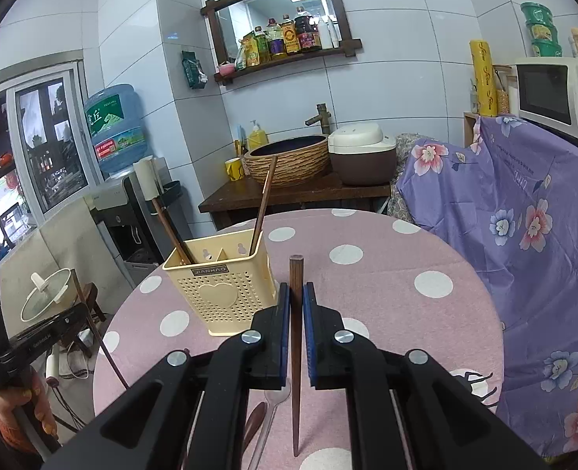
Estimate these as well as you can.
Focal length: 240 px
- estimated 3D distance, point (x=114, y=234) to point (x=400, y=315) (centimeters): 124.5
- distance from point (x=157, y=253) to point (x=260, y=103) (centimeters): 92.6
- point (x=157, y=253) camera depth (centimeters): 99.0
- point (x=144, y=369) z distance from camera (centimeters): 32.6
